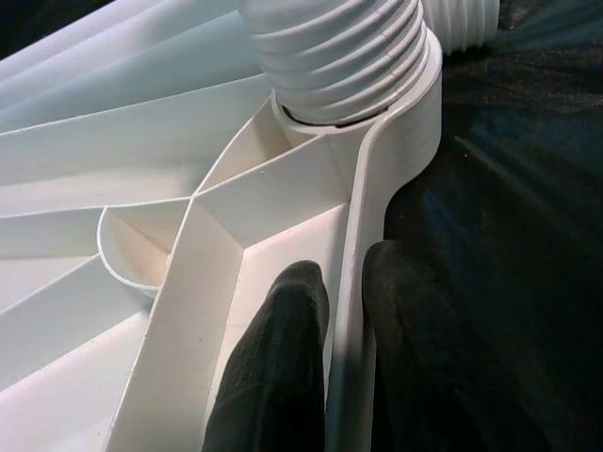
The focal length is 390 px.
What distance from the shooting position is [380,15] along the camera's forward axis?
0.098 meters

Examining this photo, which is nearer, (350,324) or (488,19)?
(350,324)

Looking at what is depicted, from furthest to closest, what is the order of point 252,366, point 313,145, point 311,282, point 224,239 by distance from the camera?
point 224,239, point 313,145, point 311,282, point 252,366

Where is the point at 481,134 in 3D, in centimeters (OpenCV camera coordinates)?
(6.6, -3.4, 14.3)

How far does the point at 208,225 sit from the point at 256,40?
0.215 ft

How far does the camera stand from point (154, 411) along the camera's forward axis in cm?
10.7

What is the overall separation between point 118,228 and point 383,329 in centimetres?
10.7

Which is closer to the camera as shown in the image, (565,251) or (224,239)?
(565,251)

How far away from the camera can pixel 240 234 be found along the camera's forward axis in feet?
0.482

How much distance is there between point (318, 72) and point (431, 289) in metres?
0.065

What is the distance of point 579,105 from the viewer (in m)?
0.134

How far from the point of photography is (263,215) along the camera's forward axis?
138 mm

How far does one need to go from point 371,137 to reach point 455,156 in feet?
0.155

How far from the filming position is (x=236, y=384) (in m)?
0.061

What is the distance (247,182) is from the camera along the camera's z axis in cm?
12.4

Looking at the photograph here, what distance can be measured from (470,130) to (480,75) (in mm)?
30

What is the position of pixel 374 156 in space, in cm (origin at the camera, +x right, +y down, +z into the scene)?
(2.0, -1.9, 10.9)

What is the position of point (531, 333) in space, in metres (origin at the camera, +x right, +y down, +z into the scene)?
(0.059, 0.028, 0.099)

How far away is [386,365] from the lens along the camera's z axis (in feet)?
0.213

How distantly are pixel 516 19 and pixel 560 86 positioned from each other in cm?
4.1

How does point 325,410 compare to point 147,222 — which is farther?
point 147,222

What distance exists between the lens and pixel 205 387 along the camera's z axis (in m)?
0.127

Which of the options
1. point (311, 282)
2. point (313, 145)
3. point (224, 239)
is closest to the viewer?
point (311, 282)
